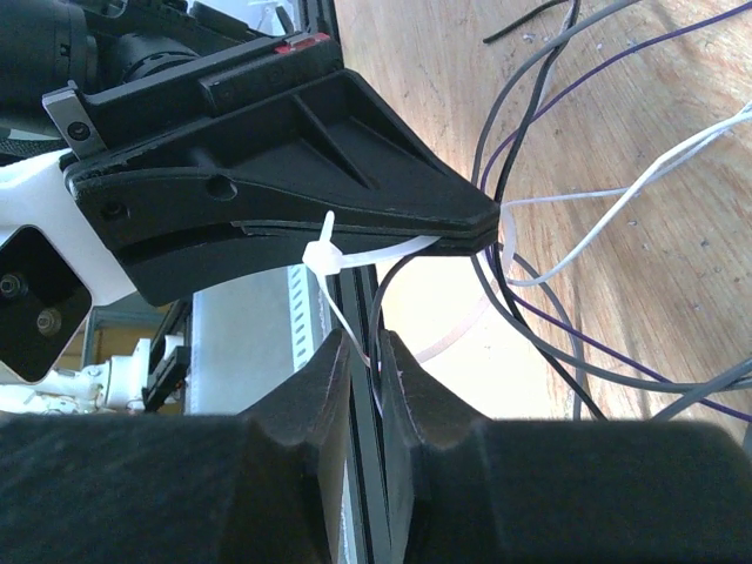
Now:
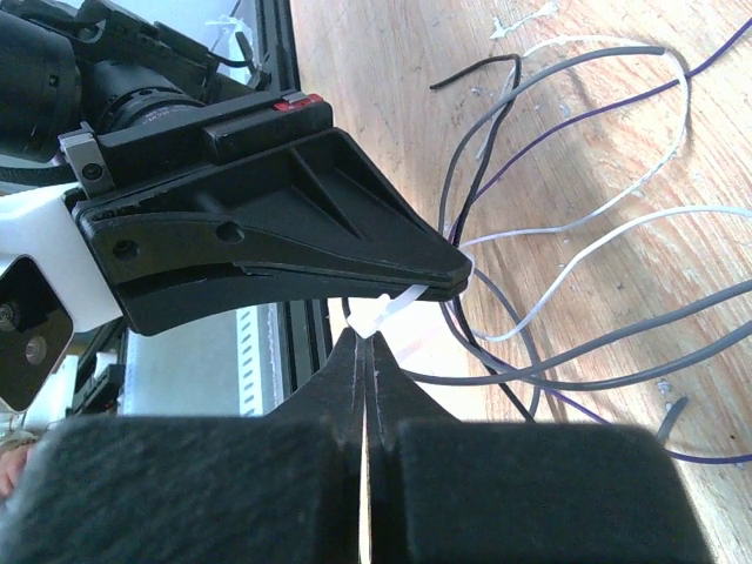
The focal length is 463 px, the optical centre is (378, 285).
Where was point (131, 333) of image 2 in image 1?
[194, 316]
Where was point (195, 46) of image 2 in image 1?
[234, 22]
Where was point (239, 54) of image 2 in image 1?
[280, 29]
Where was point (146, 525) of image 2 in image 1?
on the gripper
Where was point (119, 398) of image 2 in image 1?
[187, 378]
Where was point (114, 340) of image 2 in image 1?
[180, 323]
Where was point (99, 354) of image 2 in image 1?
[167, 336]
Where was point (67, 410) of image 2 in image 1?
[143, 390]
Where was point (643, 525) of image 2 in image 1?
on the gripper
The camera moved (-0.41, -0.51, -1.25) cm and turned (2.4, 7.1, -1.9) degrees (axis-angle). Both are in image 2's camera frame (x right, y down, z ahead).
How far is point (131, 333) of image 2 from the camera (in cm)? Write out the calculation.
In image 1: (194, 316)
Lens distortion: small
Corrected for the turn = (194, 316) rotated by (-2.4, -7.1, 1.9) degrees = (122, 331)
Parallax in x = 122 − 131 = -9 px, too small to triangulate
Depth ≈ 71.8 cm
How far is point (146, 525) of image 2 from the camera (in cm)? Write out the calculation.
In image 1: it moves with the camera, so can't triangulate
Depth ≈ 2.9 cm
